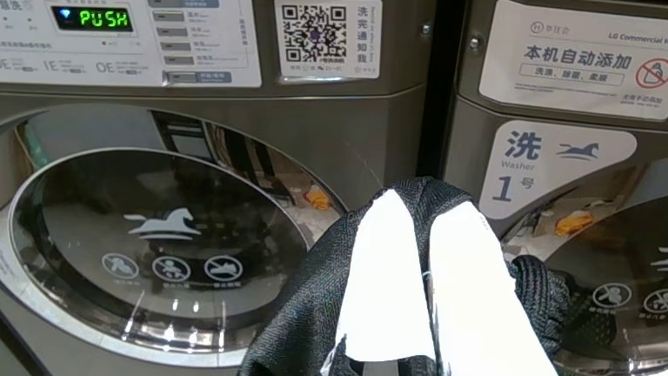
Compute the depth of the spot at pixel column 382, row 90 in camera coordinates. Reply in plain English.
In this image, the depth of the spot at pixel column 382, row 90 is roughly 60.7 centimetres.

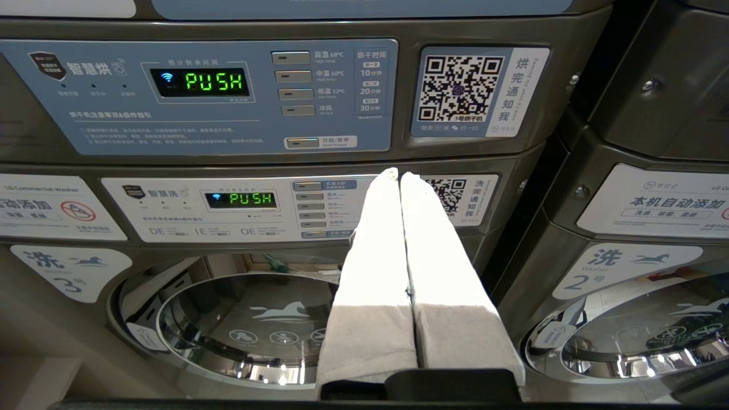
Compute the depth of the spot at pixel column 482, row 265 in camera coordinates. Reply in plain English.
In this image, the depth of the spot at pixel column 482, row 265 is roughly 55.7 centimetres.

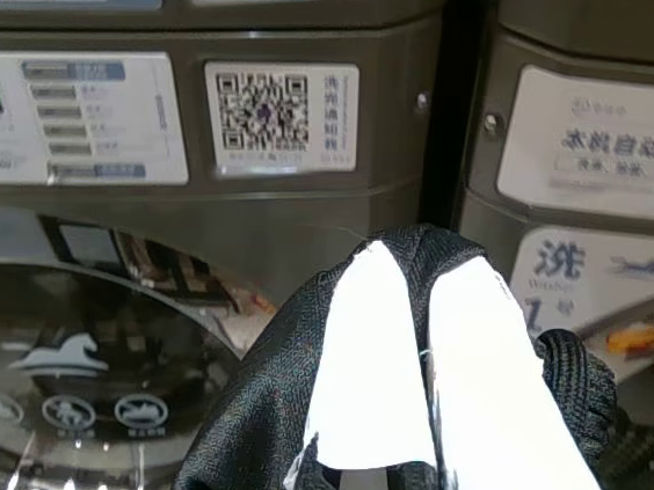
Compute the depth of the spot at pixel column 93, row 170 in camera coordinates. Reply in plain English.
In this image, the depth of the spot at pixel column 93, row 170 is roughly 54.1 centimetres.

